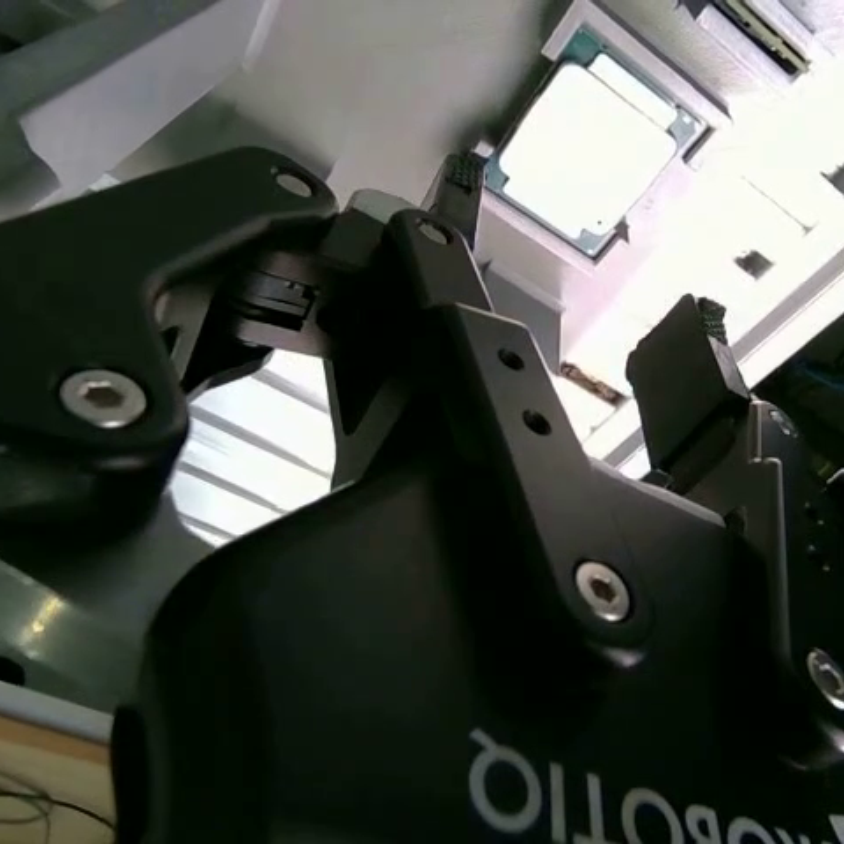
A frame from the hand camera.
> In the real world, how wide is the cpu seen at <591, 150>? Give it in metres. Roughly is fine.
It's about 0.04 m across.
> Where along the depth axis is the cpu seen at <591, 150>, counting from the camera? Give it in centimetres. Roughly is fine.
Around 21 cm.
